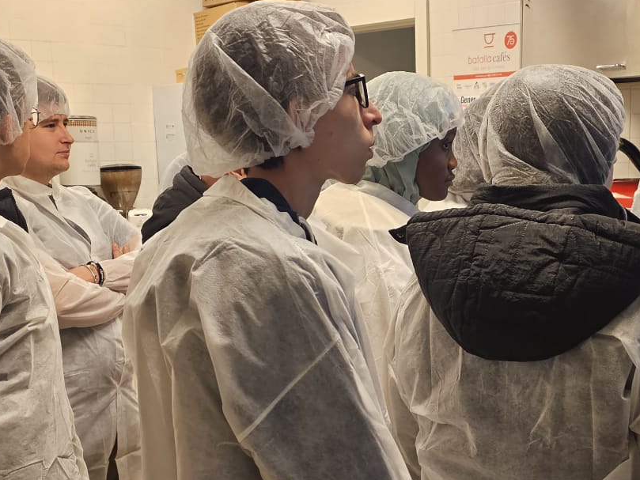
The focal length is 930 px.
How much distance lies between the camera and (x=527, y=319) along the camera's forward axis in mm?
1365

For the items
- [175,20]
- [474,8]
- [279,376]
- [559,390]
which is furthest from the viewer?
[175,20]

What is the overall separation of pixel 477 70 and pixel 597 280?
168 inches

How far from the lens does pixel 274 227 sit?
1.26 m

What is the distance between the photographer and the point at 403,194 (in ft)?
8.88

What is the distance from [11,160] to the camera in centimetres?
214

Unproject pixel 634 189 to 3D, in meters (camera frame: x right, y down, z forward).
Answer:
(1.52, -0.25, 4.38)

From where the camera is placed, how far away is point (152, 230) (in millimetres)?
3023

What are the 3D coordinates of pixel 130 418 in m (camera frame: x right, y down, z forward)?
(-0.51, 0.50, 2.65)

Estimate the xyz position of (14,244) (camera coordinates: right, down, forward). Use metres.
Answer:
(-0.57, 0.01, 1.89)

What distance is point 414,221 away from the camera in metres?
1.62

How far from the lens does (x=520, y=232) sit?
1412 millimetres

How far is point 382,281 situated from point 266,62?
1.15 m

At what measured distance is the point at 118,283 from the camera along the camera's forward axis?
2.73 m

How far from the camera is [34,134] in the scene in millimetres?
2999

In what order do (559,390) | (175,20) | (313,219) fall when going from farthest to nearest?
(175,20)
(313,219)
(559,390)

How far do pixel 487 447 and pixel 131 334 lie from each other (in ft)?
1.93

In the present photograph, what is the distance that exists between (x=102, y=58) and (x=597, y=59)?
362 centimetres

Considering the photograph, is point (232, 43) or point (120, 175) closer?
point (232, 43)

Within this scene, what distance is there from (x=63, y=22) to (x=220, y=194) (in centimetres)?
547

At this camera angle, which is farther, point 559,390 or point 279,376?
point 559,390

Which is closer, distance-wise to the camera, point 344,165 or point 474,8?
point 344,165

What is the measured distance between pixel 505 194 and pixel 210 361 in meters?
0.63
